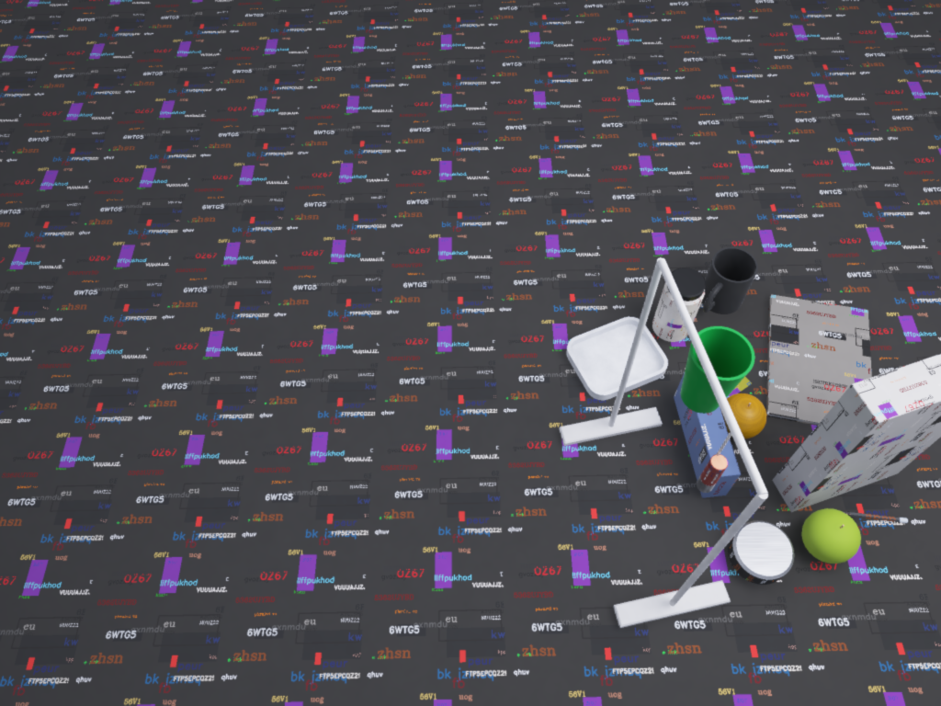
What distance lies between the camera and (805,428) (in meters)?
1.219

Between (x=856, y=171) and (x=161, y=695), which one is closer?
(x=161, y=695)

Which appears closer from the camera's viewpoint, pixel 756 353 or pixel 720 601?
pixel 720 601

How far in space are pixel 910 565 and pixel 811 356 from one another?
35.3cm

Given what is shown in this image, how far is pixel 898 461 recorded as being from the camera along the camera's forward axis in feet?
3.629

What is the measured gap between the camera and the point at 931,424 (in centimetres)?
98.3

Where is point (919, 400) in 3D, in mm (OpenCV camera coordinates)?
(528, 56, 903)

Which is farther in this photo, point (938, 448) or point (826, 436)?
point (938, 448)

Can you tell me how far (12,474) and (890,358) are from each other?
1.435m

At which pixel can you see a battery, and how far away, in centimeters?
[711,473], 81.1 centimeters

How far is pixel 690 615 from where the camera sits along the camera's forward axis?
3.523ft

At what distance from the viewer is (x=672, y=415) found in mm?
1236

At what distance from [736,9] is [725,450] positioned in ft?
3.846

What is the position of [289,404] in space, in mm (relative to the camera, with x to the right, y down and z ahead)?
(-296, 85, 1261)

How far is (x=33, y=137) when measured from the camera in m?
1.603

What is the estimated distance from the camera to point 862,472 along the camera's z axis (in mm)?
1081

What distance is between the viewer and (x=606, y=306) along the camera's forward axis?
4.427 feet

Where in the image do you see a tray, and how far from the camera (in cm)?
(609, 358), 129.1 cm

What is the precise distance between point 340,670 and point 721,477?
59.5cm
